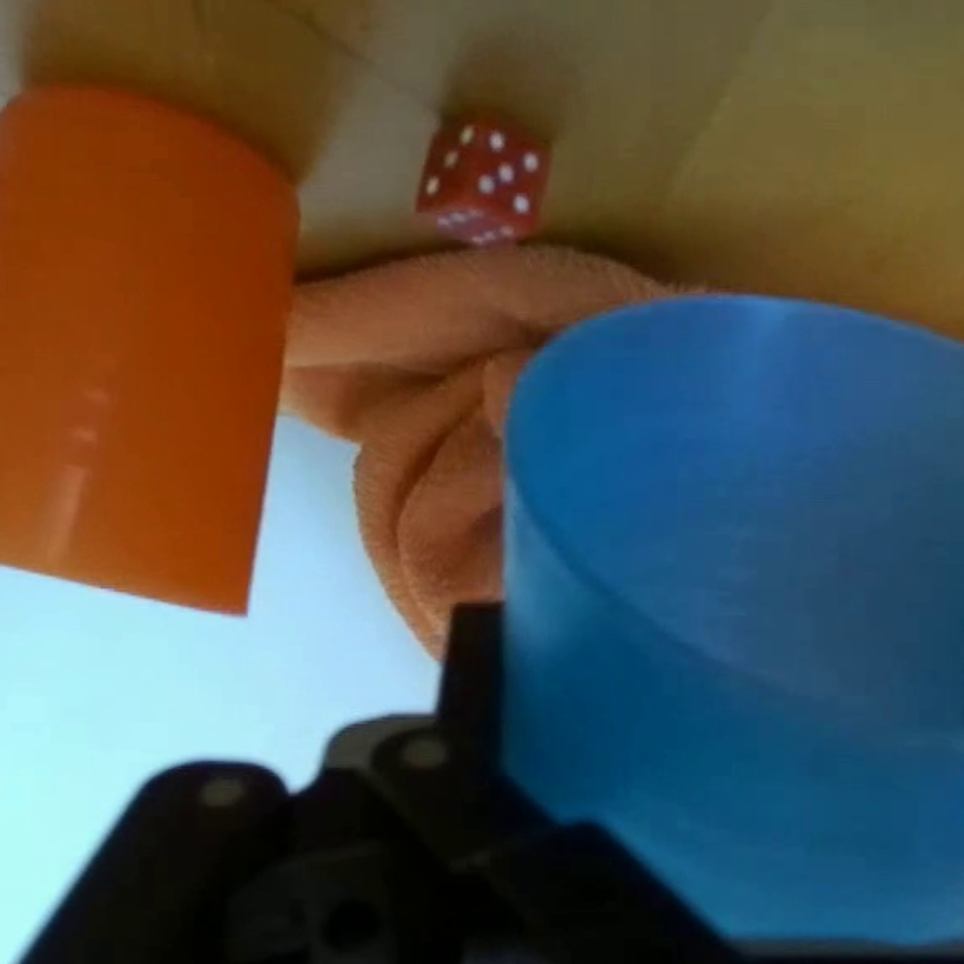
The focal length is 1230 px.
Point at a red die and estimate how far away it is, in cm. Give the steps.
Location: (483, 180)
Edge pixels: (468, 242), (501, 121)
Size in the image = √((501 - 468)² + (242 - 121)²) = 125 px
Actual size ≈ 2.0 cm
Distance = focal length × actual size / size in the image = 1230 × 2.0 / 125 = 19.7 cm
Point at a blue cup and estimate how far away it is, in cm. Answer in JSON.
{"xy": [810, 733], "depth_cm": 11.0}
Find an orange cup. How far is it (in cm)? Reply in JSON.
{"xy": [57, 443], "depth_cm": 19.8}
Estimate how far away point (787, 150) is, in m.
0.19
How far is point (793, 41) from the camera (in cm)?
15.8
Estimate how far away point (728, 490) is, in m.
0.18
